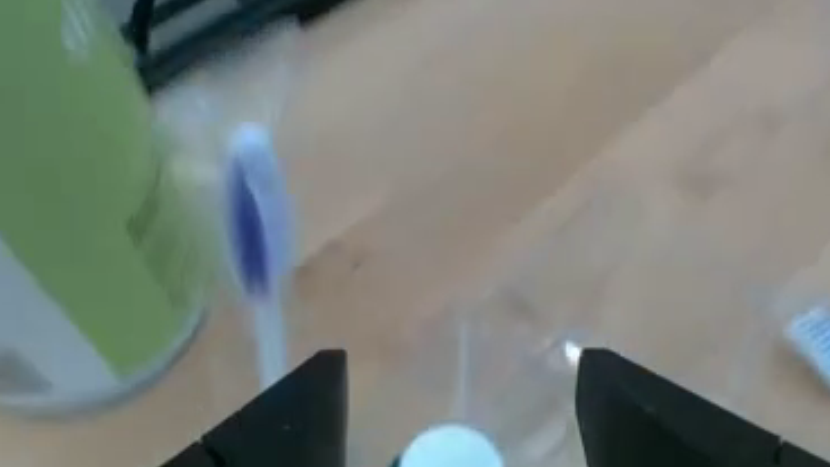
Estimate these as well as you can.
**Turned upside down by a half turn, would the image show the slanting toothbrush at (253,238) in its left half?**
No.

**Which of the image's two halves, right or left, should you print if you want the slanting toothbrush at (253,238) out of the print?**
Right.

